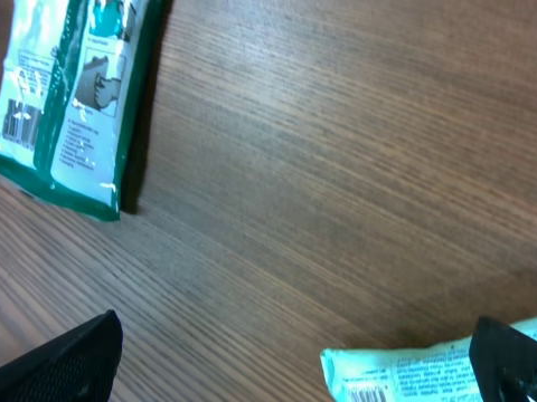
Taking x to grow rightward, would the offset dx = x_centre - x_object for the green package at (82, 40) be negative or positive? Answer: positive
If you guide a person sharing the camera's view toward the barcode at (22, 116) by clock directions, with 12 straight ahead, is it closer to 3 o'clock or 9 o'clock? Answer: 9 o'clock
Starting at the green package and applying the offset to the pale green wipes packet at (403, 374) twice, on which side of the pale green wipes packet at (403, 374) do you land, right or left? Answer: right
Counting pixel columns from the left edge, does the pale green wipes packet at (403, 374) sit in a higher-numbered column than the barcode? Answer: yes
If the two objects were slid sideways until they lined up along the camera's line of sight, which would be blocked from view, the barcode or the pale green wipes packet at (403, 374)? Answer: the barcode
